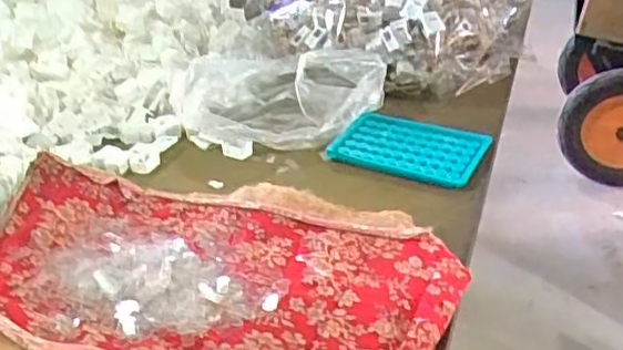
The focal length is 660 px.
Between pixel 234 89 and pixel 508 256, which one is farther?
pixel 508 256

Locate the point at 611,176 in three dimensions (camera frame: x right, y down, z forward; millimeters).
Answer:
(812, 5, 1783)

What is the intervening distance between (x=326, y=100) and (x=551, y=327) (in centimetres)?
92.7

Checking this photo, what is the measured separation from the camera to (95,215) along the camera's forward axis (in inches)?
20.31

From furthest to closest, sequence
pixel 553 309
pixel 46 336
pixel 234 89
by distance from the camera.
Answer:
1. pixel 553 309
2. pixel 234 89
3. pixel 46 336

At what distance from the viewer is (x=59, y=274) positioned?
454mm

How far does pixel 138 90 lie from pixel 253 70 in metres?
0.120

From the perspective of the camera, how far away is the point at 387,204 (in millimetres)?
523

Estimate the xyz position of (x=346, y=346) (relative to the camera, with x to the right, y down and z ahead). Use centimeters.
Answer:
(2.1, 10.2, 39.1)

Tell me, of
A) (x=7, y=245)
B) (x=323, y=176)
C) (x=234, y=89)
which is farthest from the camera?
(x=234, y=89)

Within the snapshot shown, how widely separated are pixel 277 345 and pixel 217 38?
475 mm

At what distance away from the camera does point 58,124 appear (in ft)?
2.054

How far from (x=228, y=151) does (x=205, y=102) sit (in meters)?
0.087

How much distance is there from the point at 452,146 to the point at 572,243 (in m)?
1.124

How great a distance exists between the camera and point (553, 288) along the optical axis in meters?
1.457

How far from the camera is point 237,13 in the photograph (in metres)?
0.843

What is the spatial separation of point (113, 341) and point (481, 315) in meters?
1.076

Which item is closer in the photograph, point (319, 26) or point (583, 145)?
point (319, 26)

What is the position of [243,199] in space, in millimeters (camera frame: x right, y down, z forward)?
(-52, 19, 503)

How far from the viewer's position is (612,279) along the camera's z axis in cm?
149.1

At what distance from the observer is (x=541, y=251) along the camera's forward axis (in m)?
1.550

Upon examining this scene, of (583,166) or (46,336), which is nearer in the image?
(46,336)

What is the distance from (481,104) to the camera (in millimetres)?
677
